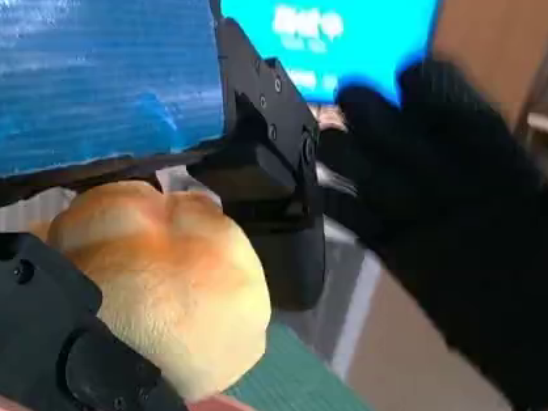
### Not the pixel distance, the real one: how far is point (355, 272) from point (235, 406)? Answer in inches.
Best guess: 39.9 inches.

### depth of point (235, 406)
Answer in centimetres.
29.5 centimetres.

